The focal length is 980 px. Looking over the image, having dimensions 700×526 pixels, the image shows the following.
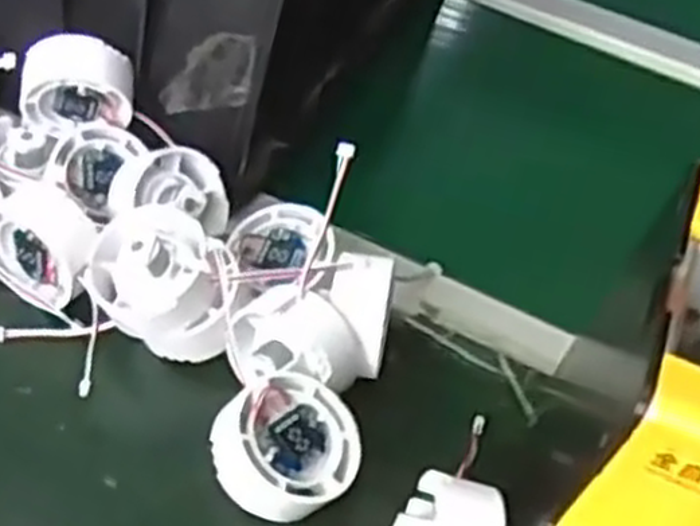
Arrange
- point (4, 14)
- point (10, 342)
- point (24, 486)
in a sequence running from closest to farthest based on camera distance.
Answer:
point (24, 486) → point (10, 342) → point (4, 14)

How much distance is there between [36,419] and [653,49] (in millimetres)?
531

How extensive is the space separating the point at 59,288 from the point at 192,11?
151mm

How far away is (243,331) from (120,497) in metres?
0.089

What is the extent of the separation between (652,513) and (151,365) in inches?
8.59

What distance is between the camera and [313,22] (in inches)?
20.36

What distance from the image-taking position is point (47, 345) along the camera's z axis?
1.400 feet

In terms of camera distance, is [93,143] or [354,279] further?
[93,143]

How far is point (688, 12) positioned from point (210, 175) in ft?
2.338

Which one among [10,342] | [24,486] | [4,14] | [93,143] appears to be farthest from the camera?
[4,14]

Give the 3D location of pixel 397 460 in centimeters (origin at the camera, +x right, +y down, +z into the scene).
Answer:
(1.9, 8.4, 42.2)

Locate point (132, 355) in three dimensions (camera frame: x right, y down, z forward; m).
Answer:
(-0.100, 0.043, 0.442)

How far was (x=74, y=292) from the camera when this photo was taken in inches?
16.60

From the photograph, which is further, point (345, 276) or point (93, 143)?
point (93, 143)

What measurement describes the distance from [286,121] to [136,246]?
16.8 centimetres

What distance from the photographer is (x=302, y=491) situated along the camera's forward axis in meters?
0.375

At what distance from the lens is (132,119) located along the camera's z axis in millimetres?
477

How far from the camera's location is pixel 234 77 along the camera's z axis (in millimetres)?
469

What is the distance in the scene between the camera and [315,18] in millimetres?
515

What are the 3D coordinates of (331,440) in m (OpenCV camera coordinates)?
(-0.008, 0.070, 0.389)

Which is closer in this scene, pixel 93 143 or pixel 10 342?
pixel 10 342

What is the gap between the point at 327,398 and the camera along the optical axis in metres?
0.397

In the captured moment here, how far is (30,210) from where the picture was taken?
1.380 ft
